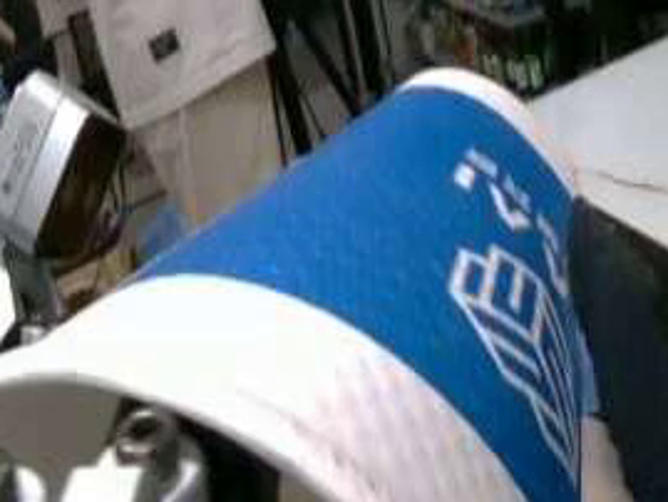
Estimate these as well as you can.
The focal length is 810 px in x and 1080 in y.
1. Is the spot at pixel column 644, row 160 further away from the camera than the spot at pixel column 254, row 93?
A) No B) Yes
A)
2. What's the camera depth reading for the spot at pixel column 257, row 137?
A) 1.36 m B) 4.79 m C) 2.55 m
A)
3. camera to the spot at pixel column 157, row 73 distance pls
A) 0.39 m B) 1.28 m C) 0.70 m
B)
